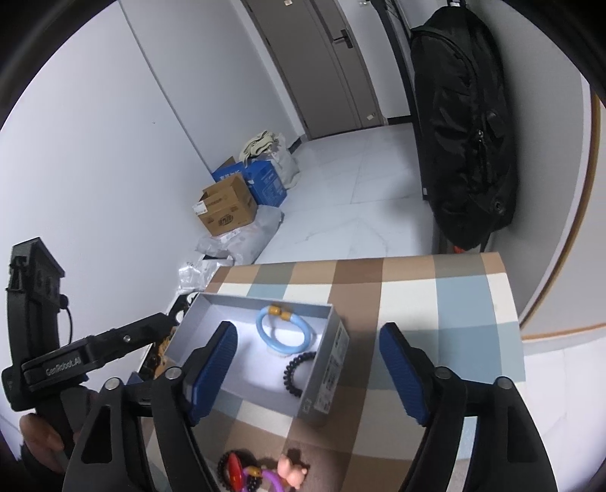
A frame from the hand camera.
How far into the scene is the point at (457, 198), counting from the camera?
33.5 cm.
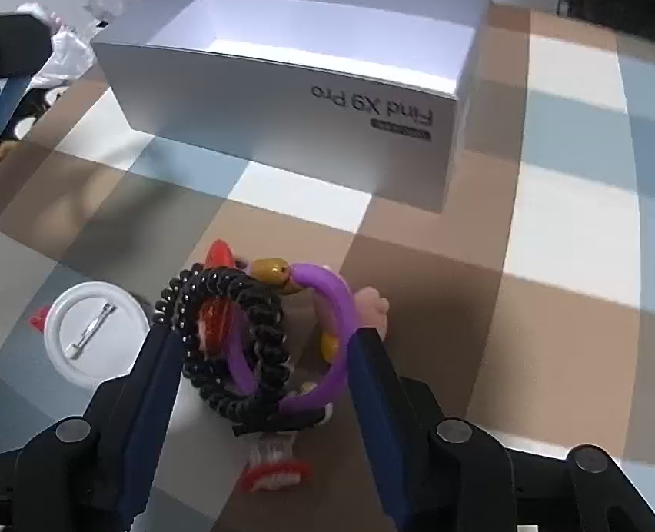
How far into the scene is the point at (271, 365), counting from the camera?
13.1 cm.
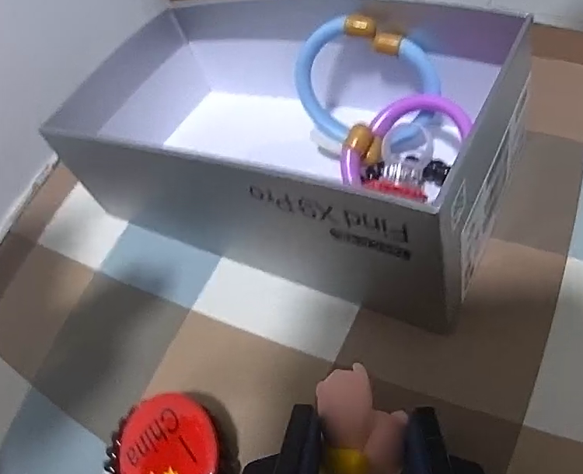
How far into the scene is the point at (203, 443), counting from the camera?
13.3 cm.
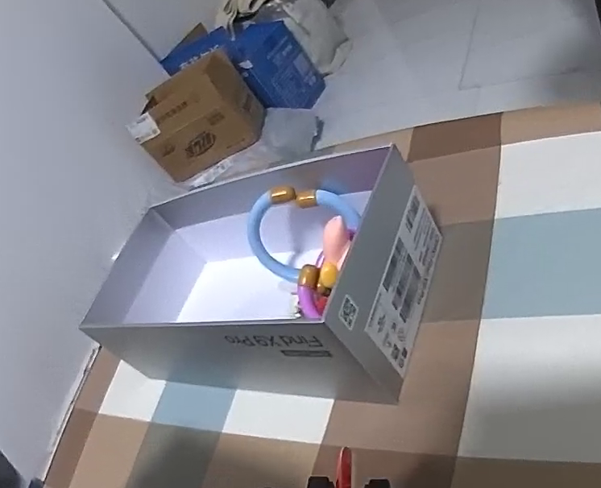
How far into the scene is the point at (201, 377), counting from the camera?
25.9 cm.
